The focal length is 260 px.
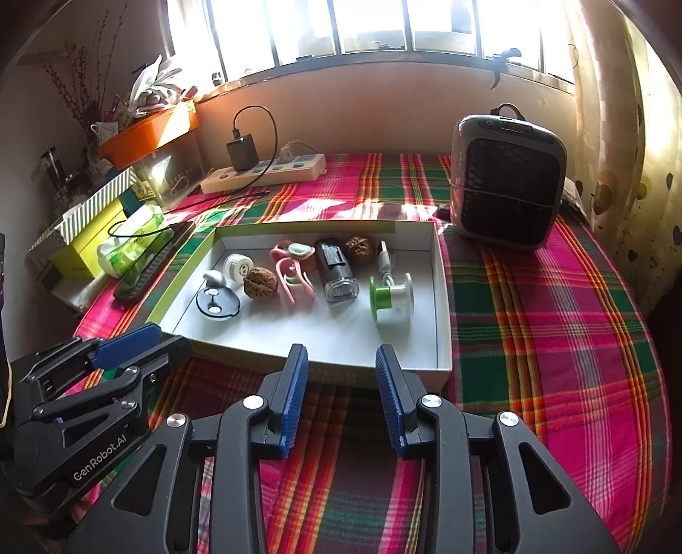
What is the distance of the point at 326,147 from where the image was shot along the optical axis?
0.510 m

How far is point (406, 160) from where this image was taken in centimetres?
43.8

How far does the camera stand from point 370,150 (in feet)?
1.619

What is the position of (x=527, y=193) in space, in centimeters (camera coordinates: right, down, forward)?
(17.1, -8.4, 18.1)

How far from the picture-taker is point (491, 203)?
0.207 m

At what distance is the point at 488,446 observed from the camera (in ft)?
0.199

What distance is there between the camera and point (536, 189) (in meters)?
0.175

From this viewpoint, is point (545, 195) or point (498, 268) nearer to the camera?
point (545, 195)

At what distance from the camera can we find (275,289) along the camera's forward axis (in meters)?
0.226

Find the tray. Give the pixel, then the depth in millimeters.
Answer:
(443,298), 173 millimeters

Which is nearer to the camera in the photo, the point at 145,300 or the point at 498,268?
the point at 498,268

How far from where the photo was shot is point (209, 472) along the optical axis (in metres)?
0.130

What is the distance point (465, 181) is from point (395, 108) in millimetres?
326

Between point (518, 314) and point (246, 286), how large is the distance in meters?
0.236

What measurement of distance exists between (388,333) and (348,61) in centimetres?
50.0

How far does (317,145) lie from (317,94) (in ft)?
0.380

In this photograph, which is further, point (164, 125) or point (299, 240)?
point (164, 125)

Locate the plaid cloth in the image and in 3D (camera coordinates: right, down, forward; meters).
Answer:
(554,341), at (0.177, 0.045, 0.158)

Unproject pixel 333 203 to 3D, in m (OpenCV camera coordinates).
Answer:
(-0.007, -0.110, 0.339)

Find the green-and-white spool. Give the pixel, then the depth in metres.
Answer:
(390, 296), 0.186 metres
